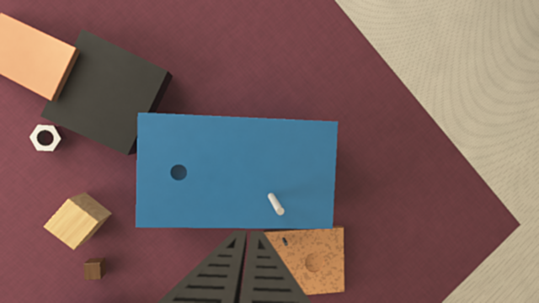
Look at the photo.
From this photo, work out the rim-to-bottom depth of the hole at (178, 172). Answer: 7mm
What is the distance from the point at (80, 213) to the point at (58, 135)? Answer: 84mm
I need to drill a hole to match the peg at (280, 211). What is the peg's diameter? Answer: 6mm
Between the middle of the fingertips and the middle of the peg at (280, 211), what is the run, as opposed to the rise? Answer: 34mm
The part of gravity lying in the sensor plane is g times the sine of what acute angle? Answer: 7°
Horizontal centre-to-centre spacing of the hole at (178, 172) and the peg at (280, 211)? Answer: 85mm
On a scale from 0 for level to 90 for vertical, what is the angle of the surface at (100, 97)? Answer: 0°
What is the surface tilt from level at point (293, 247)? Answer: 0°
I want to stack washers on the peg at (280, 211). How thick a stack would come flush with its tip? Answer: 59mm
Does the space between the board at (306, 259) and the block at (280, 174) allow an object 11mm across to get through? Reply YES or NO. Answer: YES
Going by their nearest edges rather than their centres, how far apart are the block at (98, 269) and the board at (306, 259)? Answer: 175mm
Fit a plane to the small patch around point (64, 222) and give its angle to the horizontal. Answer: 0°
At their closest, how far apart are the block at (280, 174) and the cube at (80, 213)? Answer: 47mm
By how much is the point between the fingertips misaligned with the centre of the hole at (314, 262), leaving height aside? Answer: 140mm
